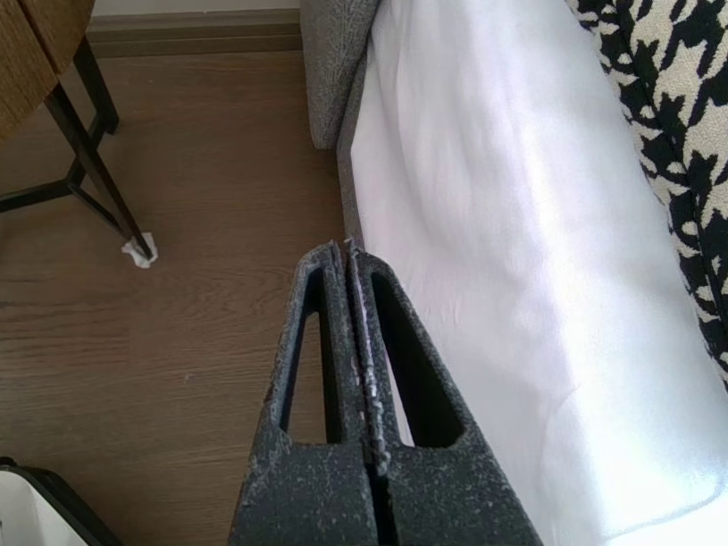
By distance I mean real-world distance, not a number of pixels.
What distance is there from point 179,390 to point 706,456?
2.104 feet

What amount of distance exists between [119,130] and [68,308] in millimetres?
272

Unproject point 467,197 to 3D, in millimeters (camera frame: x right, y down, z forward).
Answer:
(40, -31, 239)

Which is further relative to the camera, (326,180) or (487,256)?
(326,180)

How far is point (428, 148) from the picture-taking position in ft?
0.92

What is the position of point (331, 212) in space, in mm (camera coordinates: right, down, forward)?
(-48, -85, 807)

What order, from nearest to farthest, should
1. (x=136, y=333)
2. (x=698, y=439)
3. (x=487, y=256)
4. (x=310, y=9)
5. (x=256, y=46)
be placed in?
(x=698, y=439), (x=487, y=256), (x=310, y=9), (x=136, y=333), (x=256, y=46)

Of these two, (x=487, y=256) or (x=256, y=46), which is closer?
(x=487, y=256)

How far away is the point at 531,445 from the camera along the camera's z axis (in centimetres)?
19.5

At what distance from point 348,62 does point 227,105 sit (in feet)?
1.18

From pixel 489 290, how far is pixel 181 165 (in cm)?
66.9

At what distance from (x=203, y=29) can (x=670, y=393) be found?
85.5 centimetres

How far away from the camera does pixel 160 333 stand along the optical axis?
2.378 ft

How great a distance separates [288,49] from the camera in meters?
0.91

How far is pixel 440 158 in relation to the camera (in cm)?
26.5

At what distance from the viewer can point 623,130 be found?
0.20 m

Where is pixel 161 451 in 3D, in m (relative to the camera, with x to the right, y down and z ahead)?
(-0.254, 0.223, 0.686)

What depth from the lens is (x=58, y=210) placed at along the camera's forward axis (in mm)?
748

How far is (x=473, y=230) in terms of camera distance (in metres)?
0.23

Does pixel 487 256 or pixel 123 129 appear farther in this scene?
pixel 123 129

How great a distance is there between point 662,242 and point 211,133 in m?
0.73

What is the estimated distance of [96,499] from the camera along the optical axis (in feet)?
2.16

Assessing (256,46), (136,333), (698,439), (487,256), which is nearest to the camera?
(698,439)
